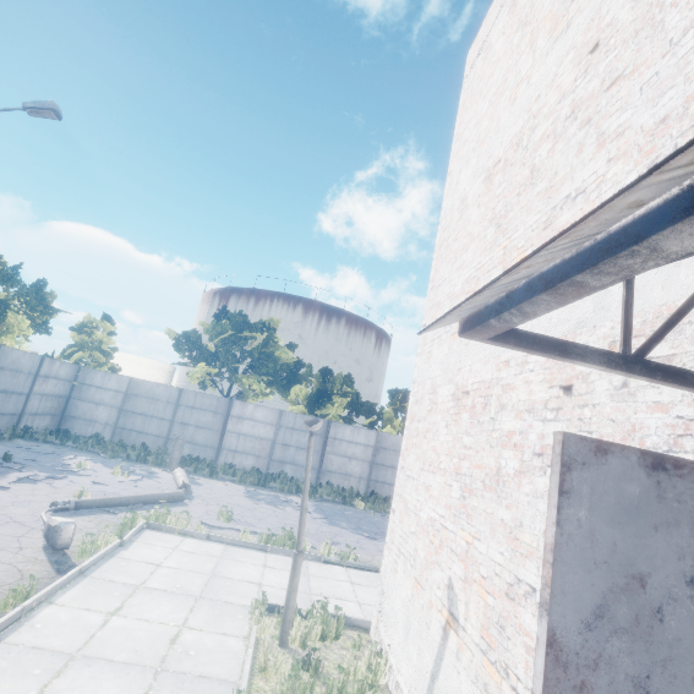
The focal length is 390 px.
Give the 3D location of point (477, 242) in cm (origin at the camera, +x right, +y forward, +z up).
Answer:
(197, 594, 157)

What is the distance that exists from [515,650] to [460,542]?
49.9 inches

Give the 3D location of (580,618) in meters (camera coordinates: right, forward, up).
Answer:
(0.75, 1.29, -0.87)

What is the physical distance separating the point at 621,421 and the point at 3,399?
21769mm

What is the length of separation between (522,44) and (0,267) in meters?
26.8

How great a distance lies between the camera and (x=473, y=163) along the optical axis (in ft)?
23.1

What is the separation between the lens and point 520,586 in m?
3.26

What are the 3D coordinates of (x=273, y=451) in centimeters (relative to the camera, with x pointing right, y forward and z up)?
(-421, 2236, -592)

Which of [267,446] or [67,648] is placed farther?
[267,446]

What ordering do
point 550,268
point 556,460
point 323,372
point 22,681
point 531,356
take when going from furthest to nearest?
point 323,372 → point 22,681 → point 531,356 → point 556,460 → point 550,268

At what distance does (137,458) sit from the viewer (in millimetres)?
17528

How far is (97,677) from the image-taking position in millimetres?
4403

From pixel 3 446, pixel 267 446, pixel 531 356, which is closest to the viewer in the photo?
pixel 531 356

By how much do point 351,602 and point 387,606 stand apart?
79.0 inches

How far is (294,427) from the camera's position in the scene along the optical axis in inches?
896

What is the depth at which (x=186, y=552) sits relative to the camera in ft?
28.0

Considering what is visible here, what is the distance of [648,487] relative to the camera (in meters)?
1.40

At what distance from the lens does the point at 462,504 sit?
4.57 metres

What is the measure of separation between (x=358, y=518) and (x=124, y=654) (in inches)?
476

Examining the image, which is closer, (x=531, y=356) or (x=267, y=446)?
(x=531, y=356)

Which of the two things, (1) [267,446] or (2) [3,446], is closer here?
(2) [3,446]

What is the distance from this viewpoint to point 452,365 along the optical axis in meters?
5.85

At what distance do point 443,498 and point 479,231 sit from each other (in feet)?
12.7
